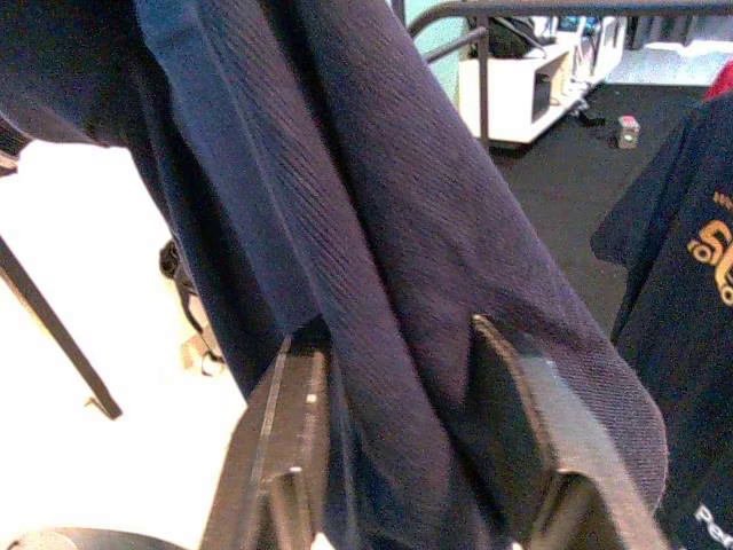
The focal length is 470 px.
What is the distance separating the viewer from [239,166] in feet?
0.301

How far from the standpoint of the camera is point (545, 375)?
0.077 metres

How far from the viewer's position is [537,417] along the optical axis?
6.8cm

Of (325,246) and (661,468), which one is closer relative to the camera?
(325,246)

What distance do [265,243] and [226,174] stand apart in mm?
16

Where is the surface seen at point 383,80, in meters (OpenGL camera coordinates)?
(0.003, 0.029, -0.075)

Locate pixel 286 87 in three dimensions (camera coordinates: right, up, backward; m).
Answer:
(-0.012, 0.027, -0.071)

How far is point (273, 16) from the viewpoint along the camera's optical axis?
0.246 ft

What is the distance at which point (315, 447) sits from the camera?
6.8 cm

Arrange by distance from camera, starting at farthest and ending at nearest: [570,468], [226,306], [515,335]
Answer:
[226,306]
[515,335]
[570,468]

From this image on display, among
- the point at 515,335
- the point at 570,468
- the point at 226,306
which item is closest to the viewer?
the point at 570,468

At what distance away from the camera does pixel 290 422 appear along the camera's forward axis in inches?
2.66

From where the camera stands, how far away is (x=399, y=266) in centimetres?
8.2

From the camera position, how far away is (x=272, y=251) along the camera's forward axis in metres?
0.099

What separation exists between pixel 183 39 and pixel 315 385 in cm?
6.3

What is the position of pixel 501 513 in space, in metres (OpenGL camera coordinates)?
(0.026, -0.048, -0.088)

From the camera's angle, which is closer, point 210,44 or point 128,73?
point 210,44

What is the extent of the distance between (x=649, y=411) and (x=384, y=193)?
8.0 cm

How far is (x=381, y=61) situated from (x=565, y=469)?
0.216 ft

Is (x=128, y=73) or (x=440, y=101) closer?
(x=440, y=101)

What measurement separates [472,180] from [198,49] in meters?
0.053

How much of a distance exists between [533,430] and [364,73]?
0.196 feet

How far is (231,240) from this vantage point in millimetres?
114
